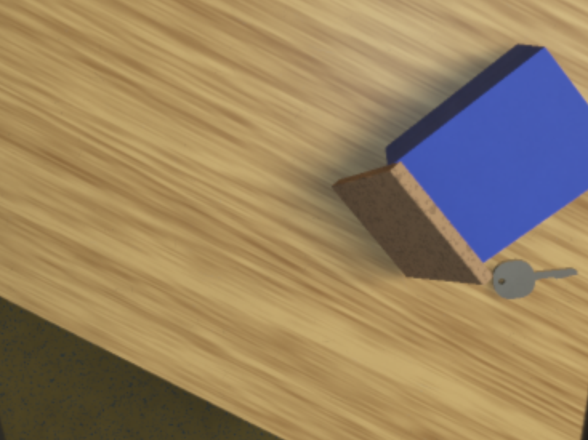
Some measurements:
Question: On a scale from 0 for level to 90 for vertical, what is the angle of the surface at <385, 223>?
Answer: about 62 degrees

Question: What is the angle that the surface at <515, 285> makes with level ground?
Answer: about 0 degrees

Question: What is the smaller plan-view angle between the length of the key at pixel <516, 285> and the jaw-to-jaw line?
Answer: about 7 degrees

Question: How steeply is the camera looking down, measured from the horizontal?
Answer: about 73 degrees

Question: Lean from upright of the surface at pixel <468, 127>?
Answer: about 90 degrees

